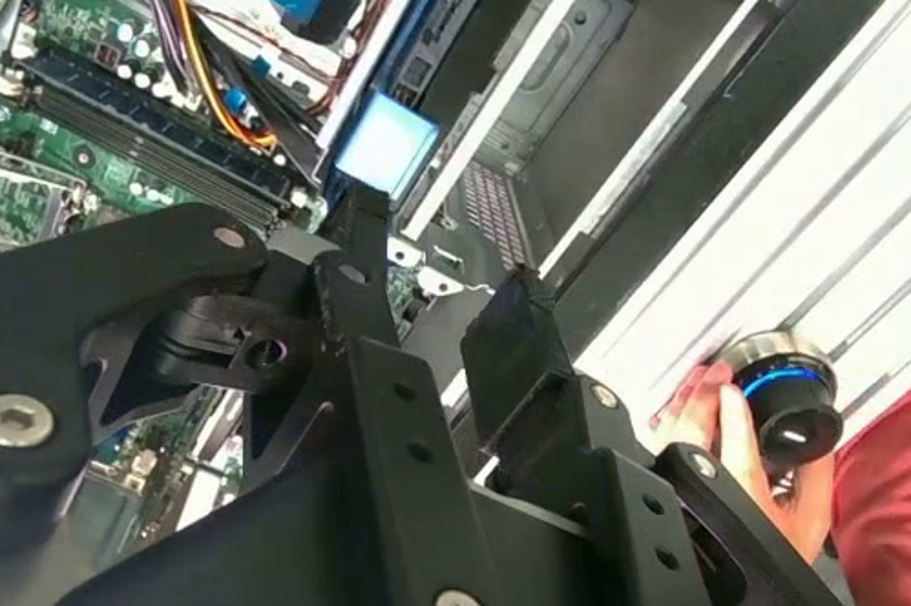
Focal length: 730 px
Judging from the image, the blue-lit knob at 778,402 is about 77 millimeters long.
